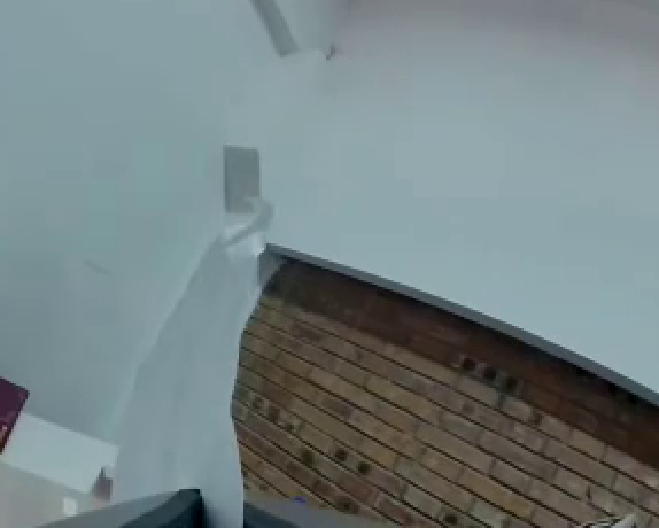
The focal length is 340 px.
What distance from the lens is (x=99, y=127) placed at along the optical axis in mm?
679

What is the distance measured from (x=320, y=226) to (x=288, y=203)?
0.152m

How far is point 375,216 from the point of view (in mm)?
1113

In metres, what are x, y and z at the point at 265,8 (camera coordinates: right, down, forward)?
(-0.154, -0.890, 1.097)

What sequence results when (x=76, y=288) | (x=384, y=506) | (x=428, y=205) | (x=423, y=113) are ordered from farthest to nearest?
(x=423, y=113) → (x=428, y=205) → (x=384, y=506) → (x=76, y=288)

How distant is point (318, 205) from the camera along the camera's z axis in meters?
1.177

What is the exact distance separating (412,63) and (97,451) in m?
1.578

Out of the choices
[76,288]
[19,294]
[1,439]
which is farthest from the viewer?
[76,288]

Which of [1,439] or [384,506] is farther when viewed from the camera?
[384,506]

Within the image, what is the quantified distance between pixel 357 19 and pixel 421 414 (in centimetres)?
161.7

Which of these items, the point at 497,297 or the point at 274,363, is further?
the point at 274,363

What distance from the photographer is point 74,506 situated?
284mm

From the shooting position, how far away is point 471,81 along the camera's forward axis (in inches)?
48.66

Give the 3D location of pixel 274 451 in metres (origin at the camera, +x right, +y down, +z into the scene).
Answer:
(-0.143, 0.587, 0.994)

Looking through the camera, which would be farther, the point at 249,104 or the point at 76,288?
the point at 249,104

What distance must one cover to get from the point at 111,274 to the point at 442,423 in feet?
3.334

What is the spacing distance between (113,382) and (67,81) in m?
0.835

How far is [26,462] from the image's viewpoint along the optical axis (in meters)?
0.292

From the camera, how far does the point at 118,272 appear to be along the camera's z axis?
81.2cm

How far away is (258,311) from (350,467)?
1.987ft

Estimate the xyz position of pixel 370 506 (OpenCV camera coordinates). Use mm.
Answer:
(163, 673, 885)

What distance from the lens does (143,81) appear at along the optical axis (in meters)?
0.764

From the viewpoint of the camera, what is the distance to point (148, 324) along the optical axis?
945 millimetres
